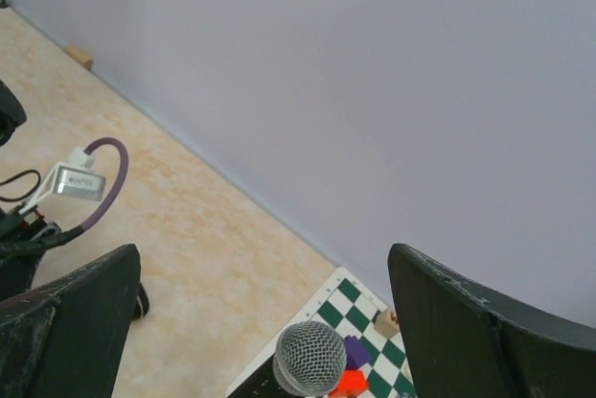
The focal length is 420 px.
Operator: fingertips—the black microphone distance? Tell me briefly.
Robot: Roughly 6.5 in.
